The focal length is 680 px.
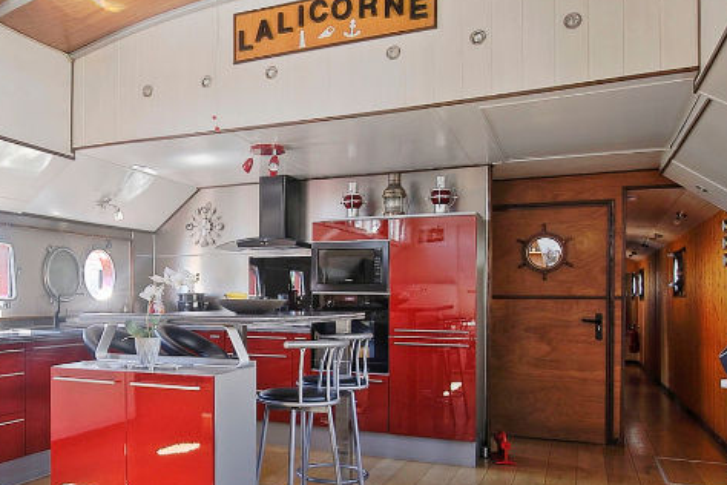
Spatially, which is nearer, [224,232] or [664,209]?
[224,232]

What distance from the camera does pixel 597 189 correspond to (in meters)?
7.14

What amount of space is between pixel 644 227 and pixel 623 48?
258 inches

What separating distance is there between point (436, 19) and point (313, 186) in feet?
8.90

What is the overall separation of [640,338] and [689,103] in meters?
11.6

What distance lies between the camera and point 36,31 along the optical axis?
4897 millimetres

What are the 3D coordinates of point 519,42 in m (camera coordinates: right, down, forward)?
(0.86, -1.17, 4.54)

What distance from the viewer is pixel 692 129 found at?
5360 mm

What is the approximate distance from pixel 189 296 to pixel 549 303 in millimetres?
3508

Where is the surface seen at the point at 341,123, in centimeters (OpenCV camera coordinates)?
(-20, -83, 504)

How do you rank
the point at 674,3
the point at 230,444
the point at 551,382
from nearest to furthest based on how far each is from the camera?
the point at 230,444, the point at 674,3, the point at 551,382

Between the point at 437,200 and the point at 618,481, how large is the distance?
8.78 feet

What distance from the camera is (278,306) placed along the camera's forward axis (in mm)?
4976

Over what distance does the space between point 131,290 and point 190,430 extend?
438 cm

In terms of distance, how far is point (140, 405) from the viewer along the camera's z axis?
2.95m

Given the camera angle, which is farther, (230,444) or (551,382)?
(551,382)

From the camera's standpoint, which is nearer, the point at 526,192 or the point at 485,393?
the point at 485,393

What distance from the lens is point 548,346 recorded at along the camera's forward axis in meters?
7.05

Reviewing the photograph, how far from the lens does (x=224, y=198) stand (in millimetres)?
7214

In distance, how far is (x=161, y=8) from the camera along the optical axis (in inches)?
201

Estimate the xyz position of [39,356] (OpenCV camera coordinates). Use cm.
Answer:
(-238, 84, 461)

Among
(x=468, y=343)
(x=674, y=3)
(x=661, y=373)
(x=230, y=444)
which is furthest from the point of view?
(x=661, y=373)

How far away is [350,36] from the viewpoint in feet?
15.9
